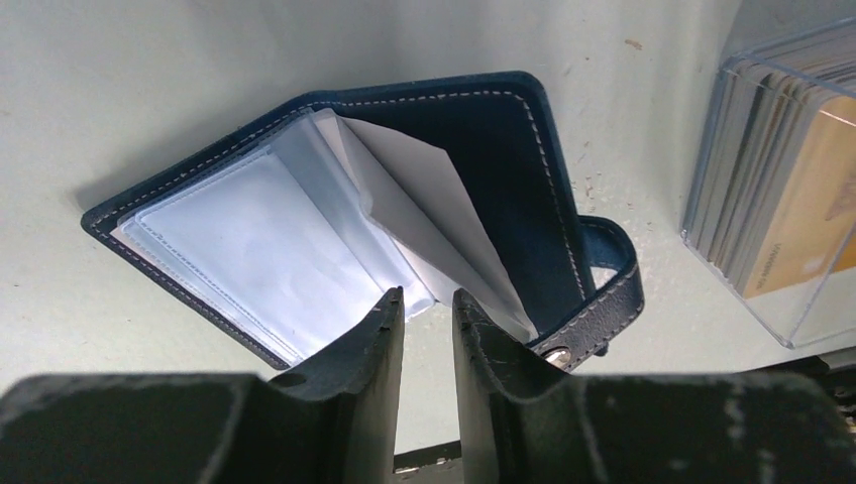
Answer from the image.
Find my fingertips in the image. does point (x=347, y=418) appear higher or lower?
Lower.
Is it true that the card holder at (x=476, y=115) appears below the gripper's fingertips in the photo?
No.
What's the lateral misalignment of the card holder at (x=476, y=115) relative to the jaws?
1 cm to the right.
